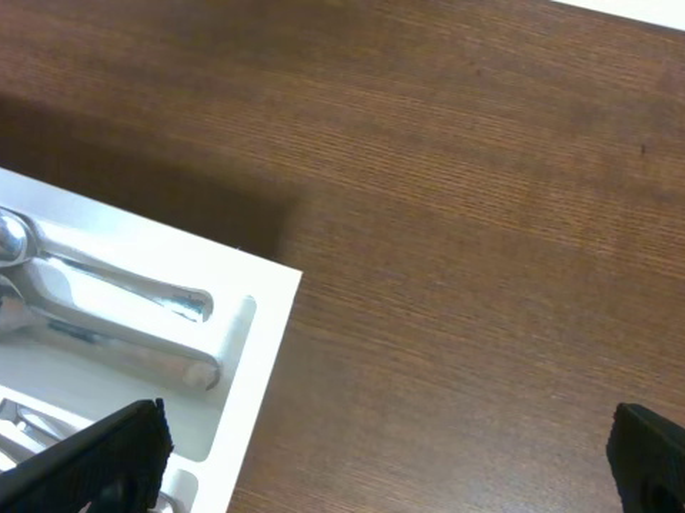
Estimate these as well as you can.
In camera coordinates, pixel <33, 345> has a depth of 32 cm.
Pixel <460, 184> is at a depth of 28 cm.
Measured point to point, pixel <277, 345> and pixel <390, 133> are 15 cm apart.
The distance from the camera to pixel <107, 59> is 33 cm.
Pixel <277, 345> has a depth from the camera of 25 cm.
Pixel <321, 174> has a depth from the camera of 30 cm.
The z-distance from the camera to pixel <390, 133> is 29 cm.
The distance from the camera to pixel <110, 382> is 31 cm.
